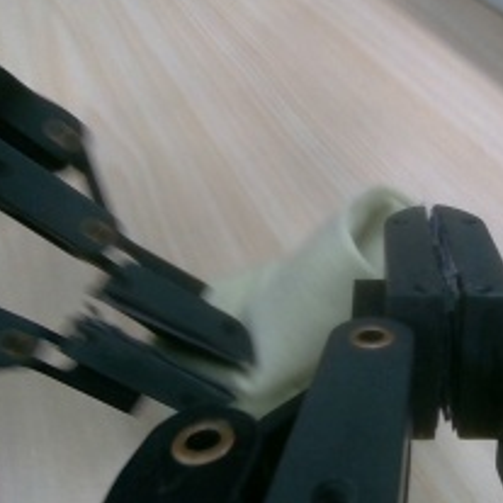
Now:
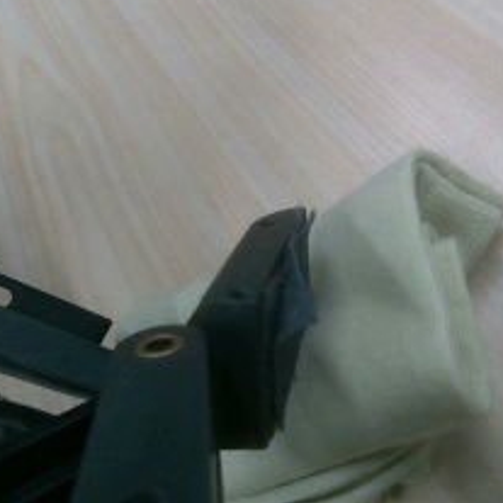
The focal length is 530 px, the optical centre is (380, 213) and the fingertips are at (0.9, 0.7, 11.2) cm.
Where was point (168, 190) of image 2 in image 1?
[201, 221]
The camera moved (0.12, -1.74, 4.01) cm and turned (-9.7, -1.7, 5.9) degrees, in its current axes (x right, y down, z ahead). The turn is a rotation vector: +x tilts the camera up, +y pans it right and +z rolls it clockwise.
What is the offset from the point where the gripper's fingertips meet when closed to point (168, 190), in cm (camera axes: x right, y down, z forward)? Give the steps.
Match in image 1: (201, 221)
Lens distortion: small
With the camera's turn undone = (201, 221) rotated by (9.7, 1.7, -5.9) degrees = (214, 149)
Disparity in x = 214 − 168 = 46 px
Pixels from centre = 214 − 380 = -166 px
Depth = (focal length × move right − pixels from centre × move ahead) ÷ disparity = (530 × 0.12 − (-166) × 4.01) ÷ 46 = (63.6 − (-665.66)) ÷ 46 = 729.26 ÷ 46 = 15.9 cm
Right of the camera = (x − centre x) × depth ÷ focal length = (168 − 380) × 15.9 ÷ 530 = -6.4 cm
Down from the camera = (y − centre y) × depth ÷ focal length = (190 − 213) × 15.9 ÷ 530 = -0.7 cm
Offset = (right, down, depth) − fingertips = (-6.4, -0.7, 15.9) − (0.9, 0.7, 11.2) = (-7.3, -1.4, 4.7) cm
Between the fingers? no
